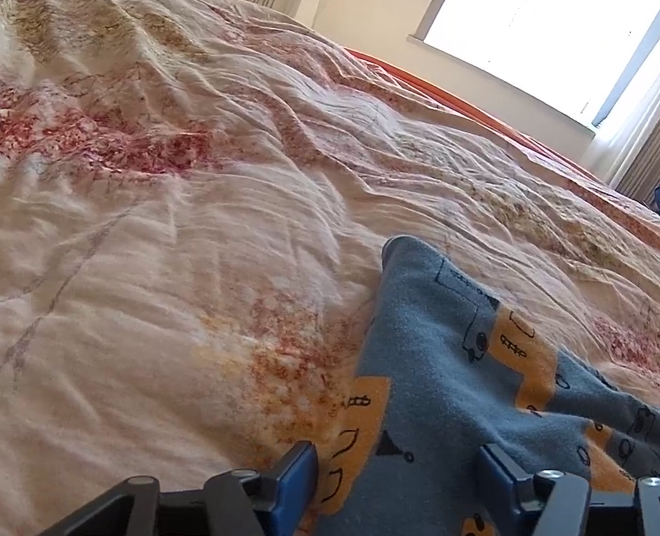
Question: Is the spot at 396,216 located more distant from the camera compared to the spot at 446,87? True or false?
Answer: False

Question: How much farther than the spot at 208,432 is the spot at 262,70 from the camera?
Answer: 28.5 centimeters

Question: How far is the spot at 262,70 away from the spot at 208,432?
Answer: 37.7 centimeters

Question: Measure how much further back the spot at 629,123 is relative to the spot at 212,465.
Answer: 219.3 centimeters

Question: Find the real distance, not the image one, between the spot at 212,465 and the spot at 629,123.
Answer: 300.0 centimeters

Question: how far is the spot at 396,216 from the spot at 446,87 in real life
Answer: 254.9 centimeters

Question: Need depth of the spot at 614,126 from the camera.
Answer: 243.6 centimeters

